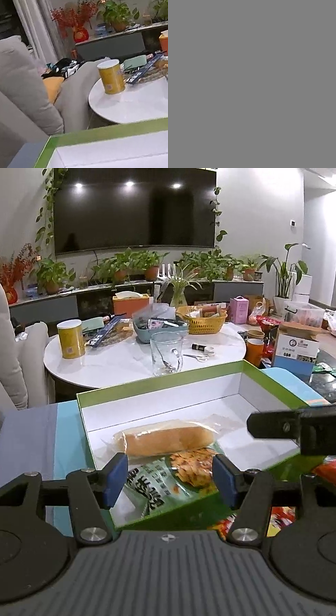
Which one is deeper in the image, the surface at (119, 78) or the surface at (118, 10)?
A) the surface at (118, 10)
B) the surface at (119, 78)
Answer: A) the surface at (118, 10)
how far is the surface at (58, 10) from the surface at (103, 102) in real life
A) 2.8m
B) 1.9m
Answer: B) 1.9m
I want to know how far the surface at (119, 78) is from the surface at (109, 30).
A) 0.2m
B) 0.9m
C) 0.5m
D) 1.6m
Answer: D) 1.6m
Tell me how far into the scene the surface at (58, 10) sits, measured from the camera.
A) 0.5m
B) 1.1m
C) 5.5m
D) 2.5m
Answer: D) 2.5m
